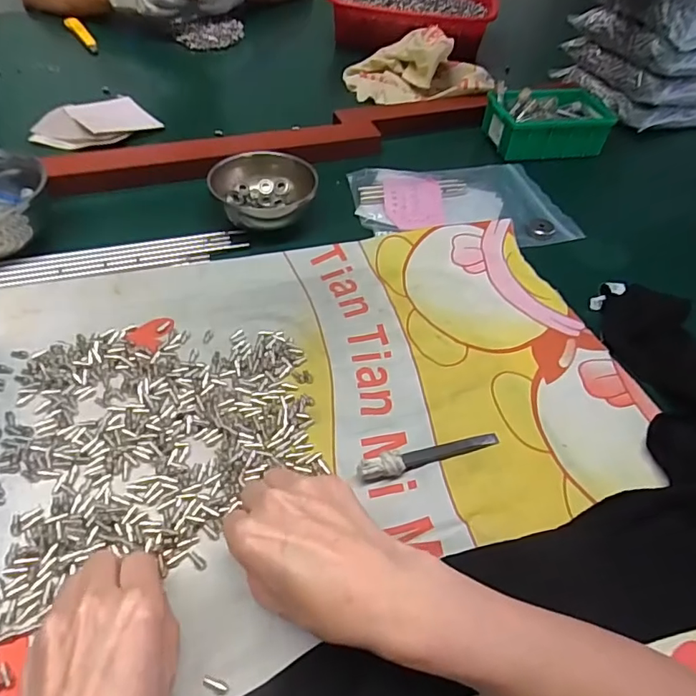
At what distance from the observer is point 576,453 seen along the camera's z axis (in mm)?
375

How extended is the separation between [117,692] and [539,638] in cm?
18.6

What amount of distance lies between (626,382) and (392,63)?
607 mm

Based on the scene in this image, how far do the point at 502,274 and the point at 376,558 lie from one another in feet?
1.121

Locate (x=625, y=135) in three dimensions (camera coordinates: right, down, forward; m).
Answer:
(0.388, -0.297, 0.730)

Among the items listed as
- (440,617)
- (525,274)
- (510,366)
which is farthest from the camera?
(525,274)

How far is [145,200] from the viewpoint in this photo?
567mm

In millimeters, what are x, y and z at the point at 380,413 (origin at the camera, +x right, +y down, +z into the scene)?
(25, 50, 399)

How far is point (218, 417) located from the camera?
0.382 metres

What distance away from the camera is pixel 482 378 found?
16.69 inches

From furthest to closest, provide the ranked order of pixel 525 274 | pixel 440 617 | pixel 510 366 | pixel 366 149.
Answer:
pixel 366 149 > pixel 525 274 > pixel 510 366 > pixel 440 617

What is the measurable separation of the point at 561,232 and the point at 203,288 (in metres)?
0.374

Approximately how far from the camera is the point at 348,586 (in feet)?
0.785

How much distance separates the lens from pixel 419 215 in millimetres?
569

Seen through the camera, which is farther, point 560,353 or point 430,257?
point 430,257

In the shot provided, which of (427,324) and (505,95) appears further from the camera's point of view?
(505,95)

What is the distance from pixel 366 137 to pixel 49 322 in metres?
0.412

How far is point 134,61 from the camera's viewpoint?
32.06 inches

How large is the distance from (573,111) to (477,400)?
461 millimetres

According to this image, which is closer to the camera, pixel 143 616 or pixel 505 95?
pixel 143 616

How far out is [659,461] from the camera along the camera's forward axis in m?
0.363

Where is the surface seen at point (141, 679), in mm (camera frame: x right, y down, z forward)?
(-89, 143, 224)

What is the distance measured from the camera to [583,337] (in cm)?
45.7
